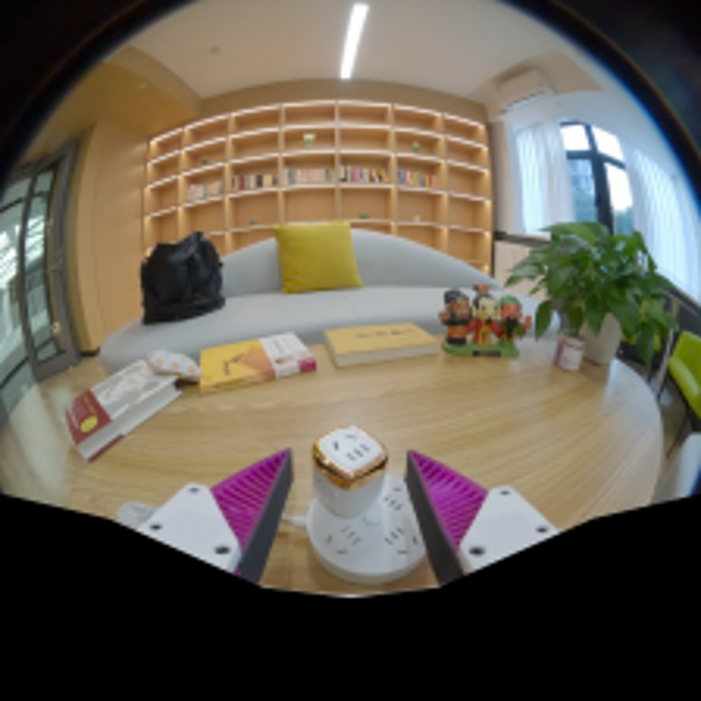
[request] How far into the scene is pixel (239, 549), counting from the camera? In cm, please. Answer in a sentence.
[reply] Relative to the camera, pixel (239, 549) sits at a depth of 6.4 cm.
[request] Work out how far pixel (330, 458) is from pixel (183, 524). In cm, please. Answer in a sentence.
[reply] The segment joining pixel (330, 458) and pixel (183, 524) has a length of 10.9 cm.
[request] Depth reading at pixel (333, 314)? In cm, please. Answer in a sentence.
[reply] The distance from the camera to pixel (333, 314) is 92.4 cm.
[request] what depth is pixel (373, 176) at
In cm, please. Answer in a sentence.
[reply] By my estimate, pixel (373, 176) is 242.8 cm from the camera.
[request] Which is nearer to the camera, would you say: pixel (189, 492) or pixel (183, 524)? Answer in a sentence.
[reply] Of pixel (189, 492) and pixel (183, 524), the shallower in depth is pixel (183, 524).
